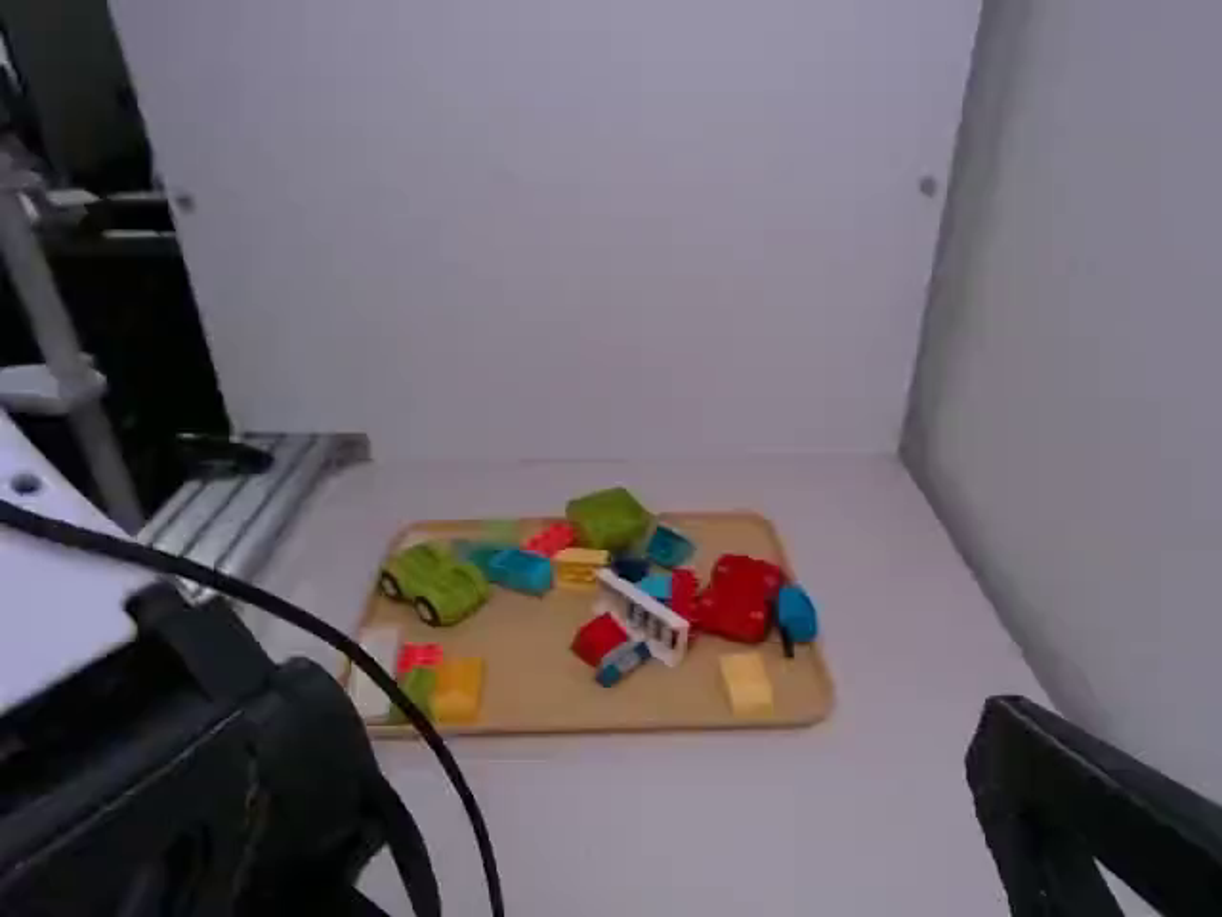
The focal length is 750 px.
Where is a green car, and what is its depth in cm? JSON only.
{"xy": [447, 587], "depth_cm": 65.1}
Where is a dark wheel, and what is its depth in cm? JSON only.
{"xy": [388, 583], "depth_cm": 66.5}
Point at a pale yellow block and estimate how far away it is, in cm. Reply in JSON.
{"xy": [575, 568], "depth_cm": 67.5}
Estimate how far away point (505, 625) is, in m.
0.64
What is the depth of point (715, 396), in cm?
85.2
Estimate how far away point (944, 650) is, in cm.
61.4
